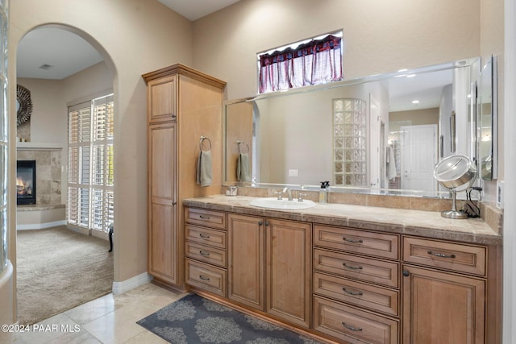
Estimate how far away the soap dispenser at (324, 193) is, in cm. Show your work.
Opposite edges: (325, 180), (322, 203)
Real span ≈ 21.2 cm
Span in the image = sqrt((325 - 322)^2 + (203 - 180)^2) = 23 px
Focal length ≈ 260 px
Depth = focal length * real span / span in the image = 260 * 21.2 / 23 = 239.7 cm
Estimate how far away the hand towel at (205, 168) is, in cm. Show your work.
Opposite edges: (204, 150), (204, 186)
Real span ≈ 37.2 cm
Span in the image = 186 - 150 = 36 px
Depth = focal length * real span / span in the image = 260 * 37.2 / 36 = 268.7 cm
